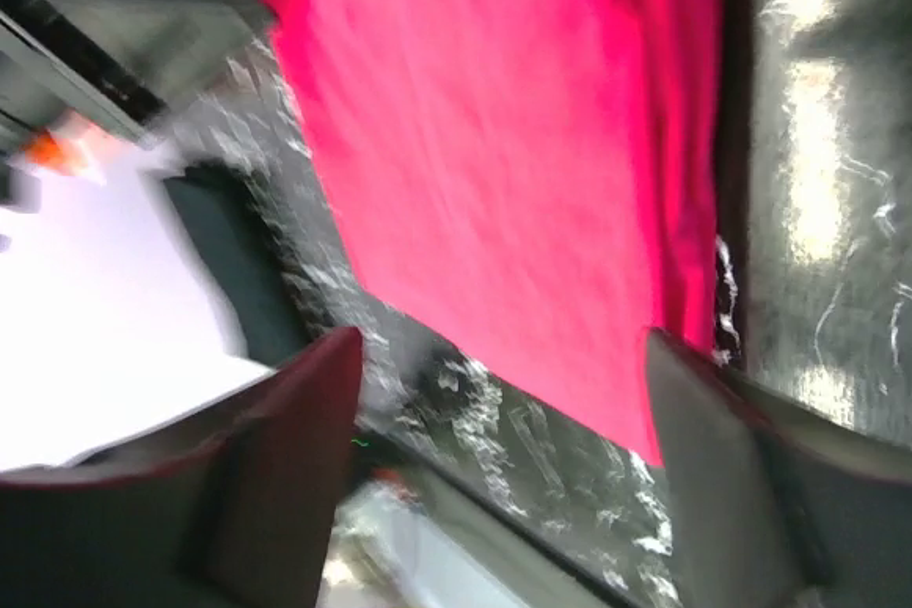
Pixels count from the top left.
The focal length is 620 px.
Q1. how far r the fingers from the pink cloth located at (496, 46)
Reply in plain English.
A1. Distance from the claw tips to the pink cloth located at (496, 46) is estimated at 3.9 inches.

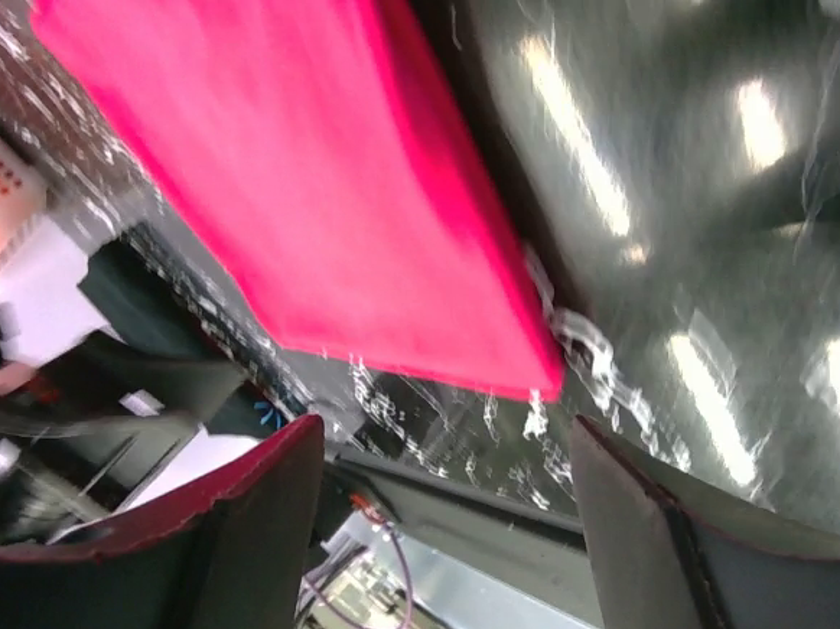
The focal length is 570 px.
Q2. how far r the fingers from the pink cloth located at (296, 126)
Reply in plain English.
A2. Distance from the claw tips to the pink cloth located at (296, 126) is estimated at 4.6 inches.

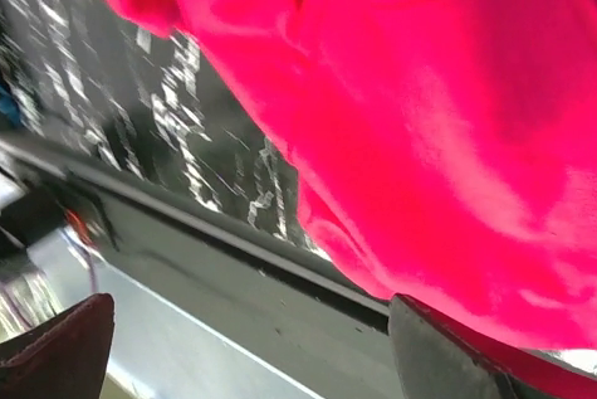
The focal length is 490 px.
Q3. how far r the fingers from the pink cloth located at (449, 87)
Reply in plain English.
A3. Distance from the claw tips to the pink cloth is estimated at 3.9 inches.

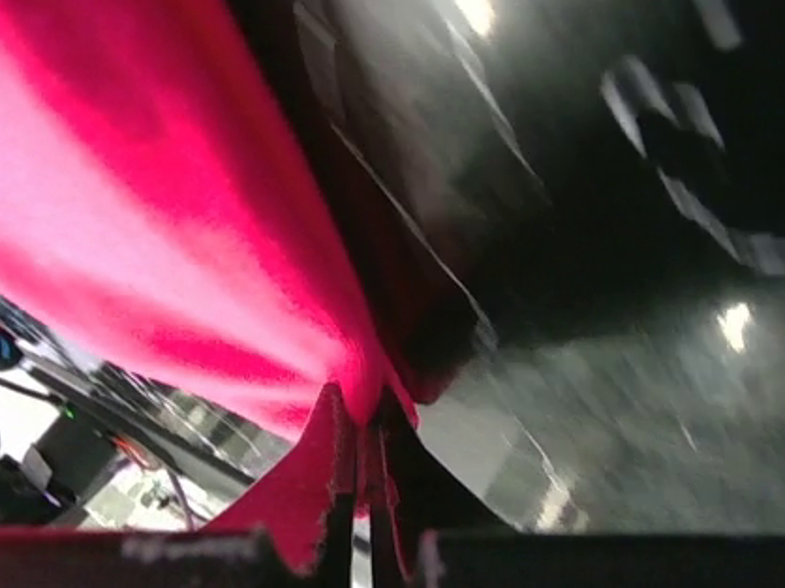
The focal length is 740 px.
Q4. how far r the fingers from the pink cloth located at (8, 49)
Reply in plain English.
A4. Distance from the claw tips to the pink cloth located at (8, 49) is estimated at 3.4 inches.

